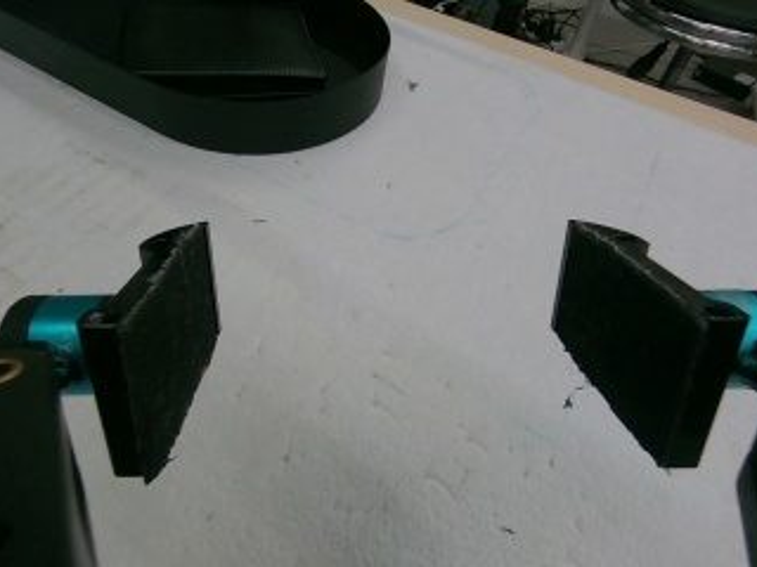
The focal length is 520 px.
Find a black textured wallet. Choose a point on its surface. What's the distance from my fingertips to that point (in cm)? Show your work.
Where the fingertips would meet: at (385, 313), depth ≈ 11.2 cm
Black textured wallet: at (218, 48), depth ≈ 29.3 cm
Forward = object depth − fingertip depth = 29.3 − 11.2 = 18.1 cm
Right of the fingertips ≈ -8.1 cm
Down from the fingertips ≈ -14.1 cm
Total distance = √(forward² + right² + down²) = √(18.1² + (-8.1)² + (-14.1)²) = 24.3 cm
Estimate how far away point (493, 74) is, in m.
0.33
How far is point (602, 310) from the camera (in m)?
0.10
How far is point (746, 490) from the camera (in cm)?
7.3
